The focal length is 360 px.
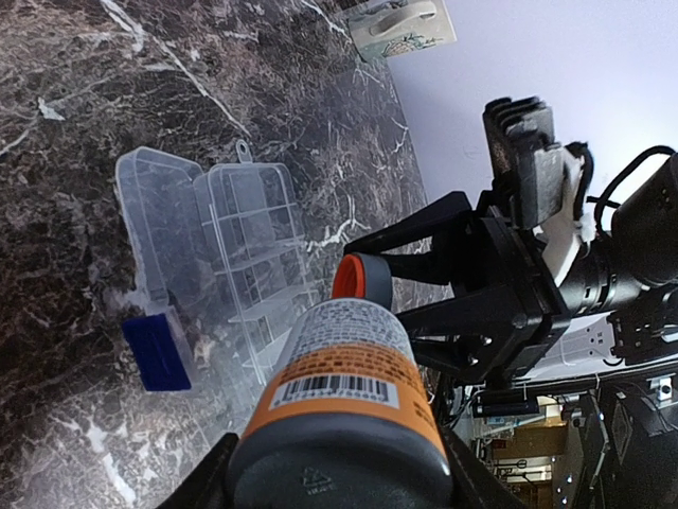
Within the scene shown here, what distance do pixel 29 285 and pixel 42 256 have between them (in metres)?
0.012

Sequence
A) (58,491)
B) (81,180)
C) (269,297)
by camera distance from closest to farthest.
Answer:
(58,491), (81,180), (269,297)

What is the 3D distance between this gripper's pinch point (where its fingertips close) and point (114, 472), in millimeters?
89

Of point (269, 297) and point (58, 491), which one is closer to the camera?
point (58, 491)

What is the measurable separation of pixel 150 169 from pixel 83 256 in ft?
0.170

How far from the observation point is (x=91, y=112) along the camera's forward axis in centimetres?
11.9

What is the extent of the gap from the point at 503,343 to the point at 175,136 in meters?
0.188

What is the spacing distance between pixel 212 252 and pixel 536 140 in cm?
15.4

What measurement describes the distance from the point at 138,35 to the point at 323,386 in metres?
0.179

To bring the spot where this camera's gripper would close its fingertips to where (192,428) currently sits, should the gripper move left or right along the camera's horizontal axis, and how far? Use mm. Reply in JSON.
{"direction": "left", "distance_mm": 64}

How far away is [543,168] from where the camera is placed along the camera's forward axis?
121 millimetres

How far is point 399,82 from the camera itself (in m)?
0.697

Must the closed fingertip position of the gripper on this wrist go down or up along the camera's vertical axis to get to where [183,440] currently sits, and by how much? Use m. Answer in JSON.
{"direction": "down", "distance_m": 0.027}

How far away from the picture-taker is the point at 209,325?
166 millimetres

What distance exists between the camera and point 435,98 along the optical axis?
68.3 cm

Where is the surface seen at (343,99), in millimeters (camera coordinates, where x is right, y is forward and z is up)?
(15, 376, 172)

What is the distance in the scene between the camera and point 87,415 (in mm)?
102

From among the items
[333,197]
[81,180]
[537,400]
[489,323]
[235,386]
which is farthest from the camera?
[537,400]

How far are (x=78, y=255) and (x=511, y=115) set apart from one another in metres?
0.171

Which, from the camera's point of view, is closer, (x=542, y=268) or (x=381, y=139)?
(x=542, y=268)

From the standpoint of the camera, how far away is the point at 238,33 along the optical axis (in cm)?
21.8

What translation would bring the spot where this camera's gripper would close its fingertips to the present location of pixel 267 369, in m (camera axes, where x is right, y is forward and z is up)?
(-0.038, 0.106, -0.011)

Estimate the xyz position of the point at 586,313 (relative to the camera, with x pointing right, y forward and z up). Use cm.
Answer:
(15.7, 18.3, -3.5)

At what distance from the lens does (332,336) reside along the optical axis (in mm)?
103

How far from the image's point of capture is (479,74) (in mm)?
631

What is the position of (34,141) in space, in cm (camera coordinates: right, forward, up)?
(-10.6, 9.6, 4.1)

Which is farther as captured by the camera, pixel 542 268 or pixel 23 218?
pixel 542 268
